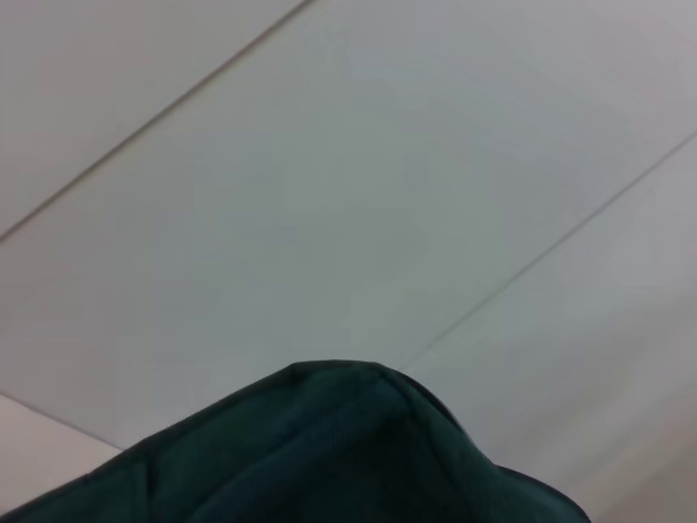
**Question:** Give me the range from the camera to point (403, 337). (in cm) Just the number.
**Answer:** 64.8

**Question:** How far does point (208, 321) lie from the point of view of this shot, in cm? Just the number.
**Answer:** 49.9

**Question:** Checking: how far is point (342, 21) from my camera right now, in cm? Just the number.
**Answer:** 39.9

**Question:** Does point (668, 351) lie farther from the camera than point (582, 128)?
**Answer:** yes

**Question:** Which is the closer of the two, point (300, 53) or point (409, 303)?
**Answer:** point (300, 53)

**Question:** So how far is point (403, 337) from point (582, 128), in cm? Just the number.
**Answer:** 22.5

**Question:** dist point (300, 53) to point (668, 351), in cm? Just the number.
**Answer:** 85.4

